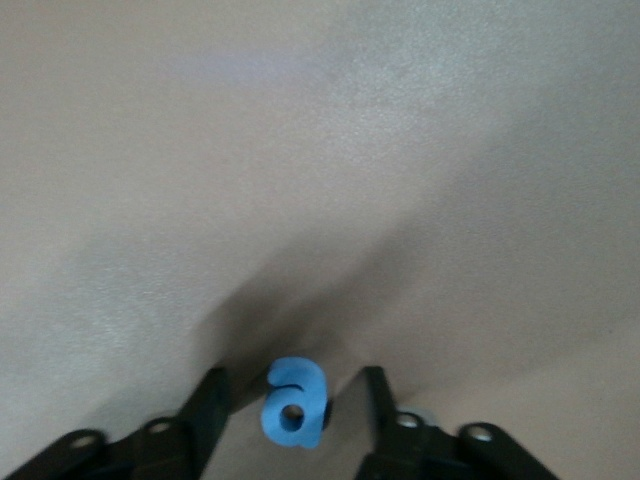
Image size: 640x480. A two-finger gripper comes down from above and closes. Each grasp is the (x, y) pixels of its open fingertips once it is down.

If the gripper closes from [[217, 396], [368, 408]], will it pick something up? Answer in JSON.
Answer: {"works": true}

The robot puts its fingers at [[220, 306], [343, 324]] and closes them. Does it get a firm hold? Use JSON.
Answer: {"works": false, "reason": "misses"}

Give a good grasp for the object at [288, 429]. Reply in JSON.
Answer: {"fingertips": [[234, 395], [351, 403]]}

